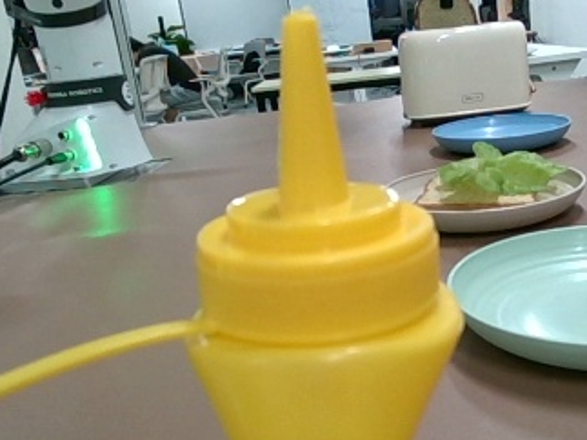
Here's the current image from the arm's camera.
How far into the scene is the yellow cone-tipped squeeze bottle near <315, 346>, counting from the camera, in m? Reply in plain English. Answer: The estimated depth of the yellow cone-tipped squeeze bottle near <315, 346> from the camera is 0.094 m.
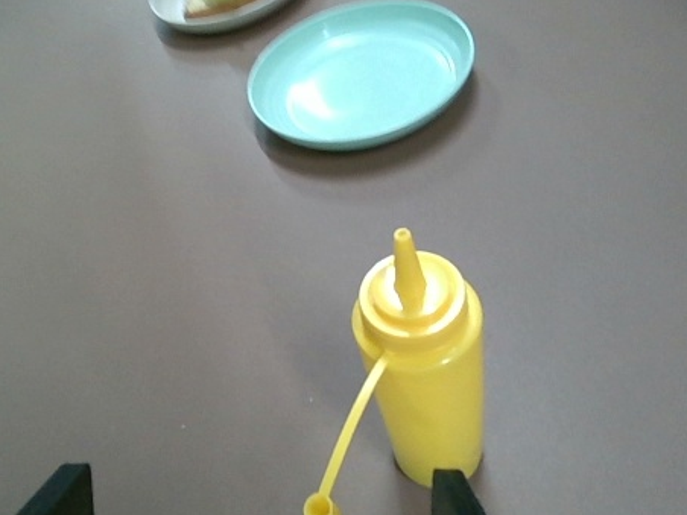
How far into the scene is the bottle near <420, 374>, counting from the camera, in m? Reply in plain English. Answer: The estimated depth of the bottle near <420, 374> from the camera is 0.206 m.
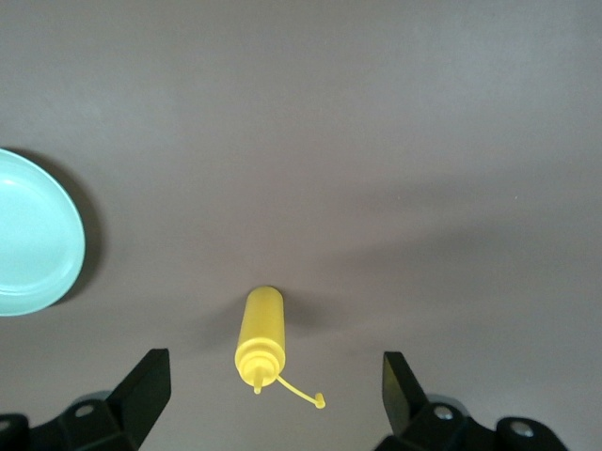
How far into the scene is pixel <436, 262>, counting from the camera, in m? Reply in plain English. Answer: The estimated depth of pixel <436, 262> from the camera is 0.477 m.
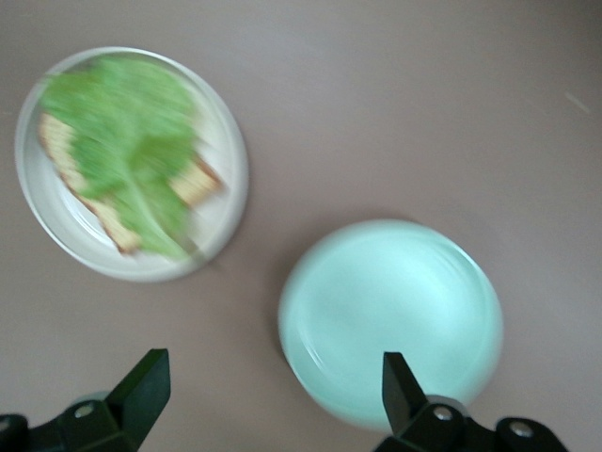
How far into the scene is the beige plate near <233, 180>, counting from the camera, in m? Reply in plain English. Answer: The estimated depth of the beige plate near <233, 180> from the camera is 0.324 m.
